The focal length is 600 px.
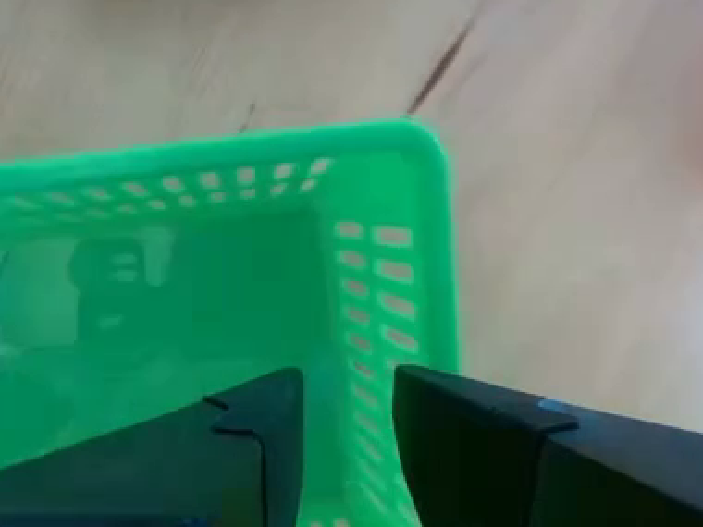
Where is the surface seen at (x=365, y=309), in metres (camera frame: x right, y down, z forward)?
(0.003, 0.011, 0.143)

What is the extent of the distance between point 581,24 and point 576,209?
49 millimetres

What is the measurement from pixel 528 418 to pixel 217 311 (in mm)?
100

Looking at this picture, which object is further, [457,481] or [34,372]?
[34,372]

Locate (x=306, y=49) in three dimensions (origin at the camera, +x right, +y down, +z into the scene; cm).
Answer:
(-1.2, -5.4, 15.3)

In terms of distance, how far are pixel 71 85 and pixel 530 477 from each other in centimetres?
13.4

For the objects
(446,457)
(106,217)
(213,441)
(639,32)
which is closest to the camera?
(213,441)

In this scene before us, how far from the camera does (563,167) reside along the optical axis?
0.173 metres

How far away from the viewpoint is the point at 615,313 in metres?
0.183

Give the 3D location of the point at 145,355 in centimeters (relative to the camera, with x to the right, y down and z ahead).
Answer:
(-5.3, 2.4, 14.7)

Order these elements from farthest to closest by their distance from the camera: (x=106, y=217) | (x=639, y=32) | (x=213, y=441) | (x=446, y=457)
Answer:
(x=639, y=32) > (x=106, y=217) > (x=446, y=457) > (x=213, y=441)

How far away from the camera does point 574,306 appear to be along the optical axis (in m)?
0.180

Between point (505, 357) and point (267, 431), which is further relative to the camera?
point (505, 357)

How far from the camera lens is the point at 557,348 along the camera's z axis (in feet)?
0.593

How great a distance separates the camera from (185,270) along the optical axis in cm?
14.9

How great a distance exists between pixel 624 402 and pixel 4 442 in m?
0.177

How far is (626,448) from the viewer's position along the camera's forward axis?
58 millimetres

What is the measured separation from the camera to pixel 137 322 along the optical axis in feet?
0.484

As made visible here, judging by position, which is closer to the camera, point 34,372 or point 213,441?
point 213,441

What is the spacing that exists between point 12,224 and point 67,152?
22 mm

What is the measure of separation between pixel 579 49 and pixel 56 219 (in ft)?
0.470

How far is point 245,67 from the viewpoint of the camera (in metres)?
0.150

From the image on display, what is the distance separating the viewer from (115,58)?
143 mm
